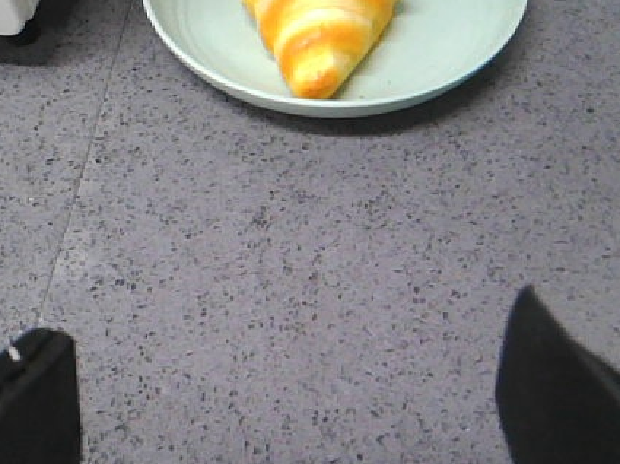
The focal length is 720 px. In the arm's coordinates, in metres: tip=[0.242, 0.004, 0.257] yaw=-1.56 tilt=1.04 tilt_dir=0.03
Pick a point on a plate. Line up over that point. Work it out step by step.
Plate: pixel (460, 9)
Where the gripper would land: below the image
Offset right in the image ≈ 0.092 m
Offset up in the image ≈ 0.259 m
Image right, in the arm's axes = (cos(yaw), sin(yaw)) = (cos(-1.56), sin(-1.56)) = (0.011, -1.000)
Image up, in the arm's axes = (-sin(yaw), cos(yaw)) = (1.000, 0.011)
Move = offset right × image right + offset up × image up = 0.092 × (0.011, -1.000) + 0.259 × (1.000, 0.011) = (0.260, -0.089) m
New position = tip + move = (0.242, 0.004) + (0.260, -0.089) = (0.502, -0.085) m
Distance to move = √(0.260² + (-0.089)²) = 0.275 m
Lined up before the move (within 0.02 m)? 0.275 ≥ 0.02, so no
